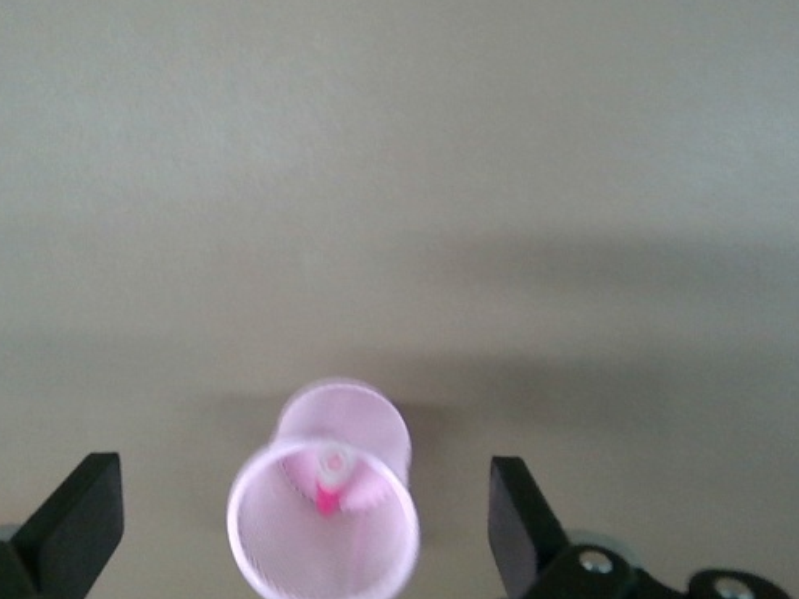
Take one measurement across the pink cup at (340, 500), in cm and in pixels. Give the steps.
Real size ≈ 9.3 cm
Endpoints: (229, 512), (410, 493)
Size in the image = √((410 - 229)² + (512 - 493)²) = 182 px
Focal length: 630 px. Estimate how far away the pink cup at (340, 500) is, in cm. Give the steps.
Depth = focal length × real size / size in the image = 630 × 9.3 / 182 = 32.2 cm
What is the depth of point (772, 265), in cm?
35.3
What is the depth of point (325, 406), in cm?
34.0
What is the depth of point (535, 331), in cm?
37.1
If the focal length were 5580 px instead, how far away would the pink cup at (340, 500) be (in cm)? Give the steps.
Depth = focal length × real size / size in the image = 5580 × 9.3 / 182 = 285.1 cm
